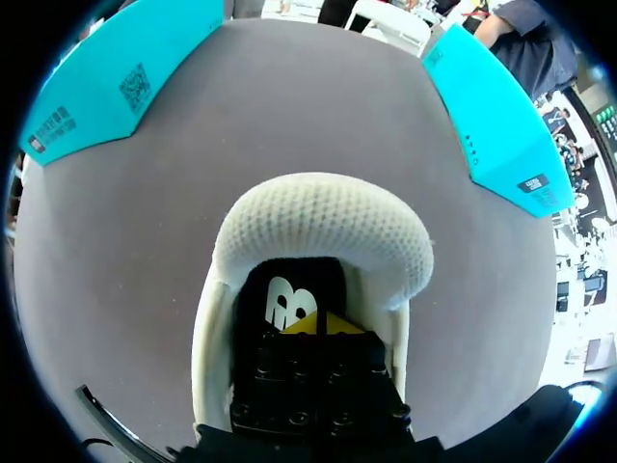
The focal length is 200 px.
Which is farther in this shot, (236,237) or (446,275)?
(446,275)

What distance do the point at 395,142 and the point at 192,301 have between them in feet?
0.765

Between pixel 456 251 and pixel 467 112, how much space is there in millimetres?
208

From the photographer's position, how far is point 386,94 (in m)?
0.203

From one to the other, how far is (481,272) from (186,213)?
12.06 inches

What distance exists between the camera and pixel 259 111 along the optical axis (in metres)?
0.157

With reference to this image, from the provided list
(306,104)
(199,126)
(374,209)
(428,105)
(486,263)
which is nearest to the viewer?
(374,209)

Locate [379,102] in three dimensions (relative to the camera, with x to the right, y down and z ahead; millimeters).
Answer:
(67, -159, 195)

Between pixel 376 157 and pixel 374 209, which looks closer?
pixel 374 209

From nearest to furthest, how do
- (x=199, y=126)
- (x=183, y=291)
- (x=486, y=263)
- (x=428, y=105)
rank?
(x=183, y=291) → (x=199, y=126) → (x=486, y=263) → (x=428, y=105)

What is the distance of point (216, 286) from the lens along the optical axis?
0.062 metres

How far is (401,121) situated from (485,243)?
185mm

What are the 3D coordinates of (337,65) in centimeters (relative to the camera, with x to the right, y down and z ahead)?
(2.0, -22.8, 19.7)

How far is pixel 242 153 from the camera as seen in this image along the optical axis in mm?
146

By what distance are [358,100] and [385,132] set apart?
5.0 cm

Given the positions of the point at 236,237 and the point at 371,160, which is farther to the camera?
the point at 371,160

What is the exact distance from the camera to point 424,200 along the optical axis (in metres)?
0.181

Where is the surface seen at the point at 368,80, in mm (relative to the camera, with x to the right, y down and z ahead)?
(60, -204, 202)

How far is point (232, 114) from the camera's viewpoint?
0.150 m

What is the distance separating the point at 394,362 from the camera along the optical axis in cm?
7.3

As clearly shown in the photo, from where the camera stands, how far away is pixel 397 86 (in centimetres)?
21.5

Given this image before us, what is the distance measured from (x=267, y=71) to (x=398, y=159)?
17.9cm

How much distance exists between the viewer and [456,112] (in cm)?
21.7
